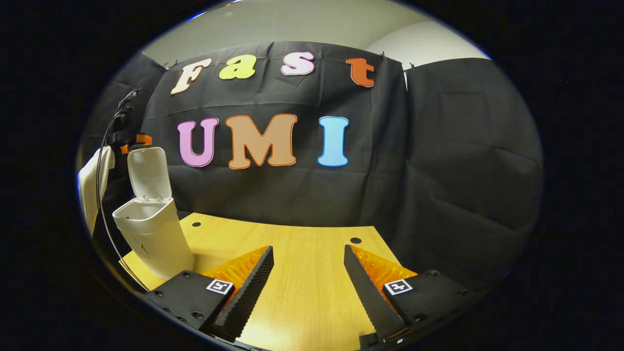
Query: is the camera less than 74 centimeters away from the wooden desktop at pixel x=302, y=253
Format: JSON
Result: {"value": true}
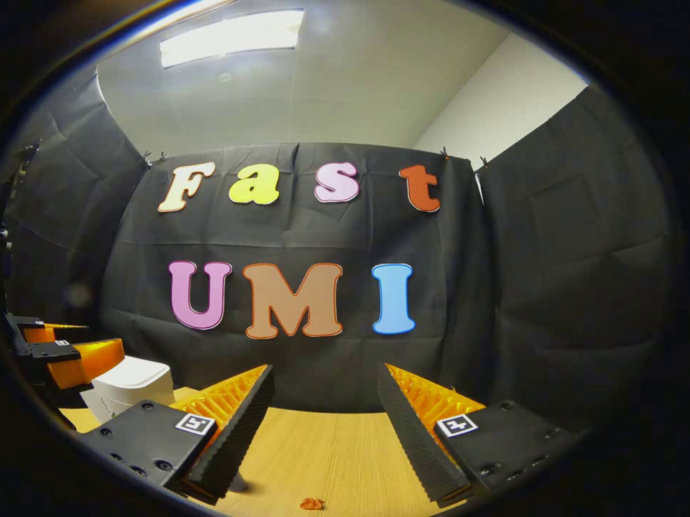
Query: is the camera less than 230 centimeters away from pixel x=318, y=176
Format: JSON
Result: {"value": true}
